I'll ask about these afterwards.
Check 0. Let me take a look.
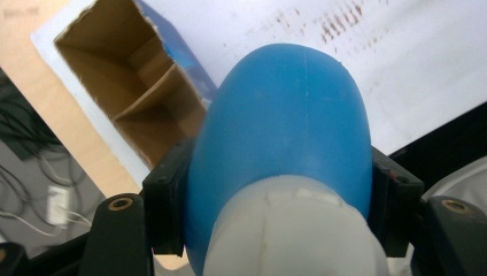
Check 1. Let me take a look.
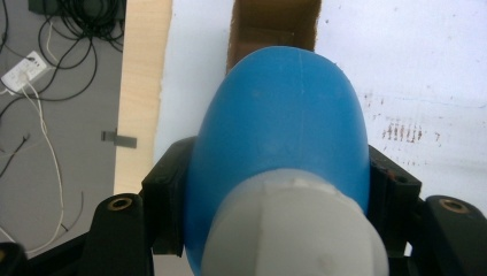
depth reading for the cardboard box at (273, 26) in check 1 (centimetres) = 42.5
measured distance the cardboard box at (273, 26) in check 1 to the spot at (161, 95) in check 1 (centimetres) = 23.9
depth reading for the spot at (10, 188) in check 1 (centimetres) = 126.6
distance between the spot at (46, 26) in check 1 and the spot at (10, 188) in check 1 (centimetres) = 82.6
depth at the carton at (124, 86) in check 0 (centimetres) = 35.1
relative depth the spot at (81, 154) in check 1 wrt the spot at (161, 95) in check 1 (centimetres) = 75.8
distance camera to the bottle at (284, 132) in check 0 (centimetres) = 6.7
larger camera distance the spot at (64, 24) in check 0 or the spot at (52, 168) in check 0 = spot at (52, 168) in check 0
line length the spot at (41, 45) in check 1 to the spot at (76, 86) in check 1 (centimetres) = 24.7
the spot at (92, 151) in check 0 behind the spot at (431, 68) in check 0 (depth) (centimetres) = 7.5
